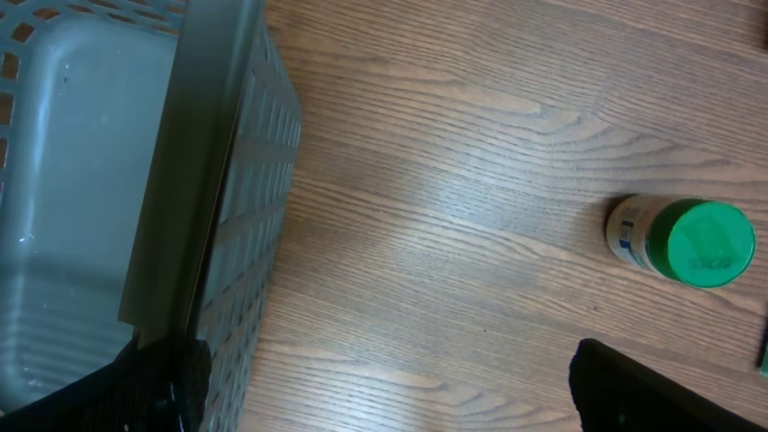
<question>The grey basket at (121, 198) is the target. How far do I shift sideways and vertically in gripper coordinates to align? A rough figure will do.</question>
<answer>249 millimetres left, 72 millimetres down</answer>
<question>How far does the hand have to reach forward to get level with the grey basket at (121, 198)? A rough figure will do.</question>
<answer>263 millimetres</answer>
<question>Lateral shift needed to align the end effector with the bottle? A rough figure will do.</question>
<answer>223 millimetres right</answer>
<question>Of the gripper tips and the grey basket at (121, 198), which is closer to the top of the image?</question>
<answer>the grey basket at (121, 198)</answer>
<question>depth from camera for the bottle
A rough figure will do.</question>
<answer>285 millimetres</answer>
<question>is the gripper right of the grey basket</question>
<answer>yes</answer>
